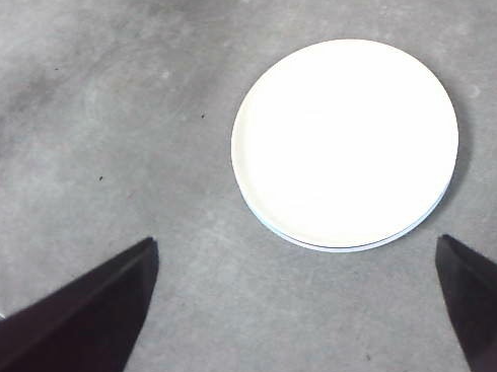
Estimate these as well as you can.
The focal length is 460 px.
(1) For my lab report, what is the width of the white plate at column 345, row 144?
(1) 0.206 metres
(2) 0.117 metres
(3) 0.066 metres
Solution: (1) 0.206 metres
